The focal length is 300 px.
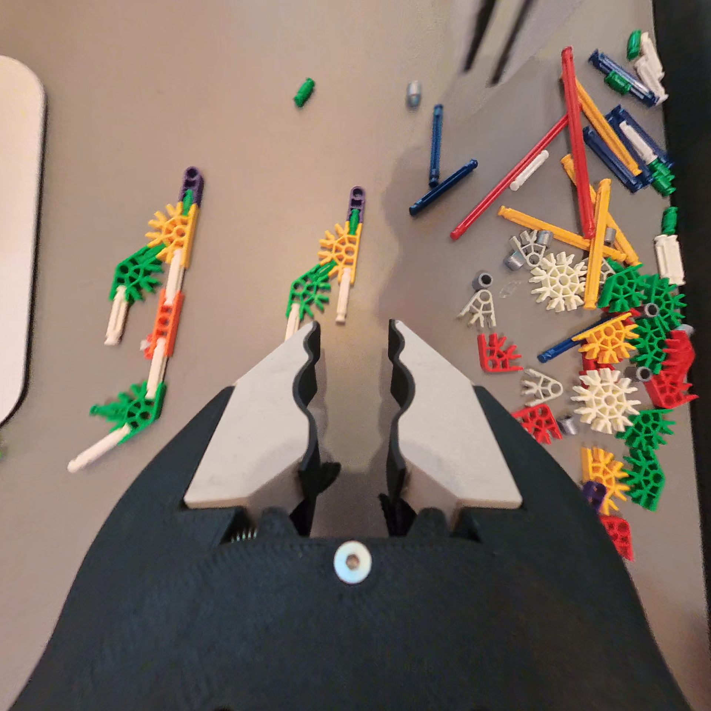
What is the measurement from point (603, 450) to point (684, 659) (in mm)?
129

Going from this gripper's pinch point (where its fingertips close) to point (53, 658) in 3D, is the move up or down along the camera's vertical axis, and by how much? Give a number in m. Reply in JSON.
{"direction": "down", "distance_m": 0.059}

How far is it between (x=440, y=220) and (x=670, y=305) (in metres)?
0.156

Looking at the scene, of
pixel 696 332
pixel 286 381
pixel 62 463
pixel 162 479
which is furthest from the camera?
pixel 696 332

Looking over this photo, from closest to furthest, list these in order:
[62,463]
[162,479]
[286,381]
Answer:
[162,479]
[286,381]
[62,463]

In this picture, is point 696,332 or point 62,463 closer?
point 62,463

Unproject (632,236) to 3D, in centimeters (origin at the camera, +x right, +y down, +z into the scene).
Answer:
(18.5, -8.0, 19.9)

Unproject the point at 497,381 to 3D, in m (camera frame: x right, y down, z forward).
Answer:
(0.088, 0.016, 0.184)

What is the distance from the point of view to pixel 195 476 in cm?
6.7

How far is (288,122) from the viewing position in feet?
0.630

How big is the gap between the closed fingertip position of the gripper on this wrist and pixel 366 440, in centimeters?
7.0

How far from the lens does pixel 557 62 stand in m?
0.208

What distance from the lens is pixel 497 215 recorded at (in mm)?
195

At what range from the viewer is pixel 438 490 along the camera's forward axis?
6.4 centimetres

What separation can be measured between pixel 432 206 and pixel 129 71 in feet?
0.689

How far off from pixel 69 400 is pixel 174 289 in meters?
0.085

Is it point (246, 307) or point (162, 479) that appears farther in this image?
point (246, 307)

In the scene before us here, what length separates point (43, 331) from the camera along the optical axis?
6.70 inches

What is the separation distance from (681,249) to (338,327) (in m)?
0.230

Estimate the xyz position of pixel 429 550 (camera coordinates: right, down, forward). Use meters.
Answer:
(0.013, 0.033, 0.051)

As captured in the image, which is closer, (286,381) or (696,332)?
(286,381)

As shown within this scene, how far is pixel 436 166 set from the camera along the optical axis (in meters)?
0.189

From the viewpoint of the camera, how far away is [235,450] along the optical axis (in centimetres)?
7.3

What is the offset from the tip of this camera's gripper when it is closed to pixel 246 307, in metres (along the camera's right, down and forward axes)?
(-0.066, -0.013, 0.028)

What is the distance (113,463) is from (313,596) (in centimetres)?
17.7

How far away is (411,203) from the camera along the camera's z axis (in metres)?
0.192

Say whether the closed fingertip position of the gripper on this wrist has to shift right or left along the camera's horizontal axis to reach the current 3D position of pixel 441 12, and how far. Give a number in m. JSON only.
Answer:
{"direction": "right", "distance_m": 0.060}
